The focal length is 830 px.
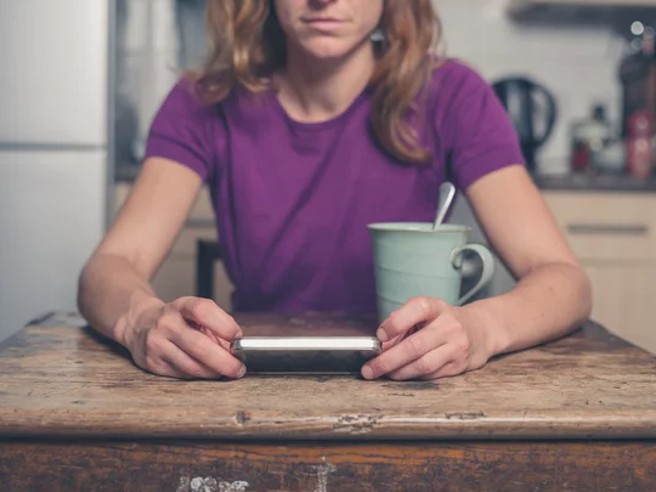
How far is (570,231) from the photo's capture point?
2.38m

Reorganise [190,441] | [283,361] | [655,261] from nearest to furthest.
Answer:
[190,441] < [283,361] < [655,261]

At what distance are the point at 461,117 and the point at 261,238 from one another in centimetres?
37

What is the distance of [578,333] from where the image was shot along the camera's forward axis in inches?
38.3

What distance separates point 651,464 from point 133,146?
2189 mm

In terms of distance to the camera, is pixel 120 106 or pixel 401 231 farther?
pixel 120 106

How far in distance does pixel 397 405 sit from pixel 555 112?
2.14 meters

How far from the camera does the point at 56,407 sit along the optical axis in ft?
2.04

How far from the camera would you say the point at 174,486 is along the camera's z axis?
0.62m

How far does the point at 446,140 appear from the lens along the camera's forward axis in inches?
51.0

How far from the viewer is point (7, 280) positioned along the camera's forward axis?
2.26 metres

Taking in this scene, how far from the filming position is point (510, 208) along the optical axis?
1.13 metres

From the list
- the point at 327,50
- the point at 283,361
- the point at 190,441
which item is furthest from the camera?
the point at 327,50

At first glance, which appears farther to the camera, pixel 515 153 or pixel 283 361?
pixel 515 153

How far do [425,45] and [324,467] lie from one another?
89 cm

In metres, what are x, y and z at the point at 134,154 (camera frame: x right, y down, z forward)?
(-0.60, -0.28, 2.57)

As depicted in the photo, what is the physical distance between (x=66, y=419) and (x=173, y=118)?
2.55 feet

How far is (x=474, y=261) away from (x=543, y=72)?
88.6 inches

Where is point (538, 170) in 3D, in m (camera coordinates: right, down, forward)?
(0.72, -0.26, 2.84)

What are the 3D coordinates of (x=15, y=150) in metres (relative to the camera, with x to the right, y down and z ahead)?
(-0.84, -0.26, 2.25)

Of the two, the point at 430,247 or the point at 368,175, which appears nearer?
the point at 430,247

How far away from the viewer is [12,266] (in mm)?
2257

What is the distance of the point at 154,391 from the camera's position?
68 cm
